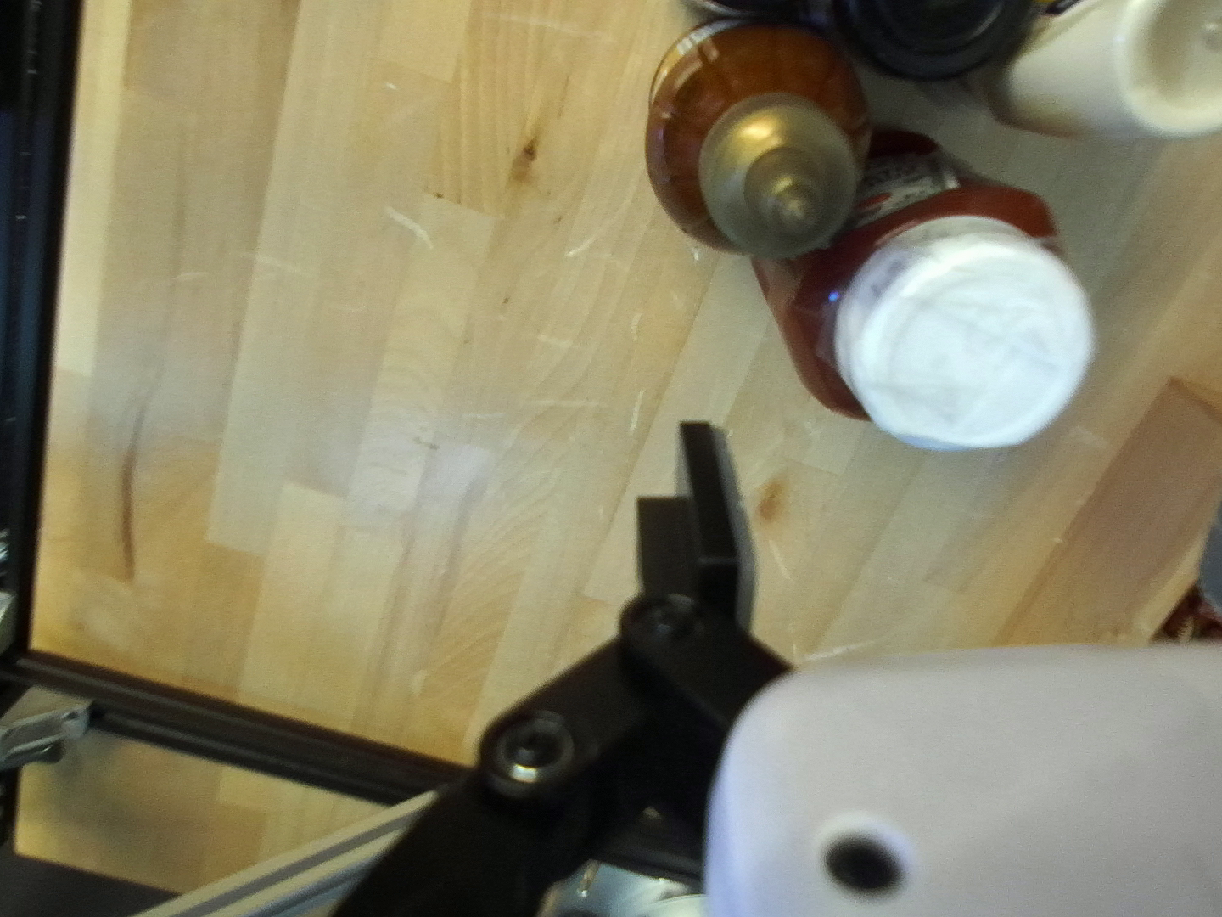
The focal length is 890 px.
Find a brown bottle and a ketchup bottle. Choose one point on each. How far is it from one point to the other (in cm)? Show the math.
Brown bottle: pixel (759, 113), depth ≈ 17.9 cm
Ketchup bottle: pixel (933, 310), depth ≈ 19.2 cm
Offset in the image plane ≈ 5.5 cm
Depth offset = 19.2 − 17.9 = 1.3 cm
Distance = √(offset in the image plane² + depth offset²) = √(5.5² + 1.3²) = 5.7 cm
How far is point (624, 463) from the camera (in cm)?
38.0
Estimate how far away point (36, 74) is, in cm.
32.1
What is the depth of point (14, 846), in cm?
49.8
